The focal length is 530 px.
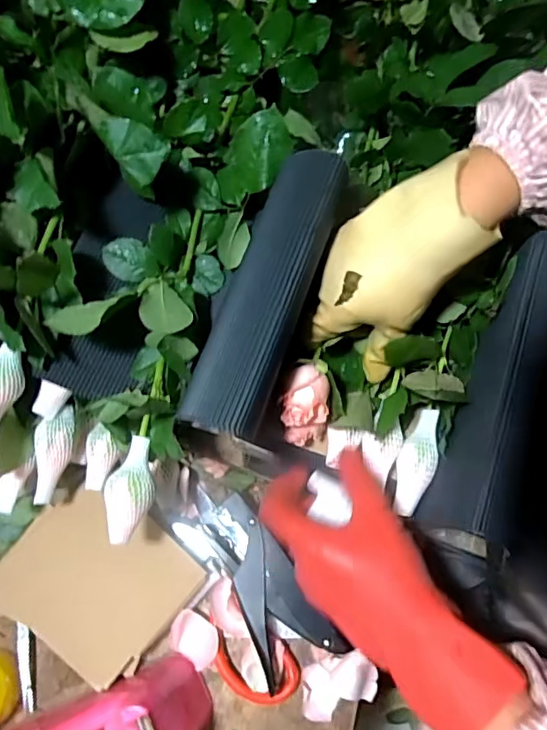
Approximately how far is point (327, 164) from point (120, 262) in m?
0.197

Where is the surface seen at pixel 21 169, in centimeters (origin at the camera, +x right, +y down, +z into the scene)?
(-20.2, -15.6, 42.5)

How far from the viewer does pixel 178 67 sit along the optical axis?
51.0 cm

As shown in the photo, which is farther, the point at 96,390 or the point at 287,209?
the point at 96,390

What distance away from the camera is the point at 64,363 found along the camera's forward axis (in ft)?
1.388

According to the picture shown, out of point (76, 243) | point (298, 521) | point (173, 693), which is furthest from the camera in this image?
point (76, 243)

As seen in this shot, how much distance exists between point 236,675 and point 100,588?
136 millimetres

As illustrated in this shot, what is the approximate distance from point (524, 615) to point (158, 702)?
280 mm

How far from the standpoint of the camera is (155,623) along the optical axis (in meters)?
0.450

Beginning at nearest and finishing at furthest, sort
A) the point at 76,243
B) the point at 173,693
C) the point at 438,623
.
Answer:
1. the point at 438,623
2. the point at 173,693
3. the point at 76,243

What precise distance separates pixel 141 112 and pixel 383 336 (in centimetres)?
27.0

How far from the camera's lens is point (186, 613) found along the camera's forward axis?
1.453 ft

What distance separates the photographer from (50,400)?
0.435 m

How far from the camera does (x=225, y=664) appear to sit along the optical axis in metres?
0.435

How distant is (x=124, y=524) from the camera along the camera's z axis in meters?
0.393

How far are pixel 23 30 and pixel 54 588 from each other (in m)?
0.481

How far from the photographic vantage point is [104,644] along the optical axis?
1.437 ft

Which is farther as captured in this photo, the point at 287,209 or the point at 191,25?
the point at 191,25

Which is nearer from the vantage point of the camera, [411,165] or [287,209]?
[287,209]

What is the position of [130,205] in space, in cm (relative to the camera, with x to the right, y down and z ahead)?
(-12.7, -14.2, 47.3)

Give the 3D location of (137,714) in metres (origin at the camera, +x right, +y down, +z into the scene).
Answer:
(-0.088, 0.226, 0.343)

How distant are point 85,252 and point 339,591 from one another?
0.340 m

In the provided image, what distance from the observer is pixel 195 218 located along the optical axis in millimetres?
463
